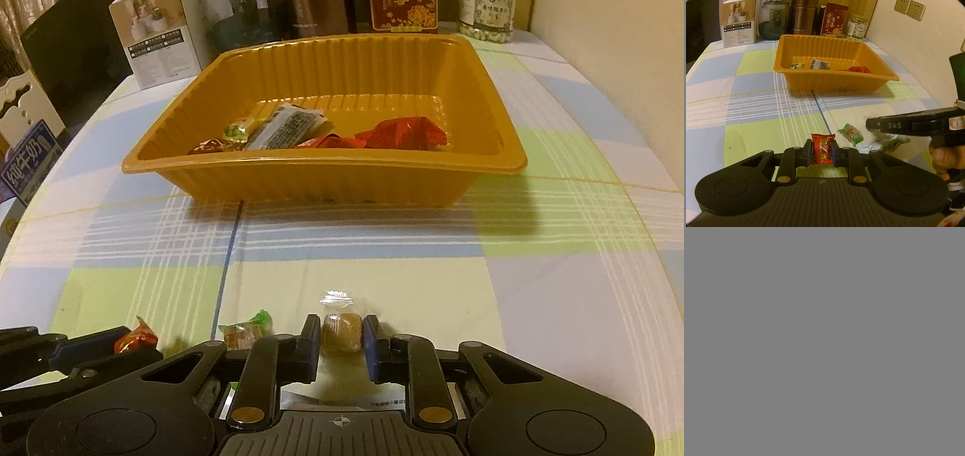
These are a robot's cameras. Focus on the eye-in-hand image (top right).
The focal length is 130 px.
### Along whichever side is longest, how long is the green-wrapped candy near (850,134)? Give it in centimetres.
Approximately 3.9 centimetres.

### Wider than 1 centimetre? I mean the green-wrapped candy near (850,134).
Yes.

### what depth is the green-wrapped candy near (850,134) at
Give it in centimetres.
Approximately 20.2 centimetres.

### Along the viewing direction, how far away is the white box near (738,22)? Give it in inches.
Approximately 12.0 inches.

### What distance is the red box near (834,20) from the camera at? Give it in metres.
Approximately 0.469 metres.

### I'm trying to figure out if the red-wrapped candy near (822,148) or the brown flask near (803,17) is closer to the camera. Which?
The red-wrapped candy.

